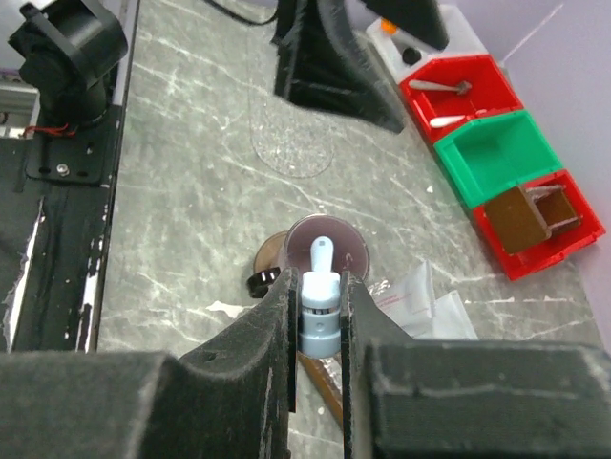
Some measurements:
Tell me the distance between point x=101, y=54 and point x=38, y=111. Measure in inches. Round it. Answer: 5
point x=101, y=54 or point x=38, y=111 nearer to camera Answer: point x=101, y=54
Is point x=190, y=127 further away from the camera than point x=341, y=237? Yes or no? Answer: Yes
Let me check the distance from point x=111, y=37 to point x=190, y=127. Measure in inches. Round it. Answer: 6
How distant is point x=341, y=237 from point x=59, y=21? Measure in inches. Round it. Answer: 13
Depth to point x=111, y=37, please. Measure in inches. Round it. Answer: 16
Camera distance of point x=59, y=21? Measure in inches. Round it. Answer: 15
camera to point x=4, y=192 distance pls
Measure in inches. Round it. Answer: 18
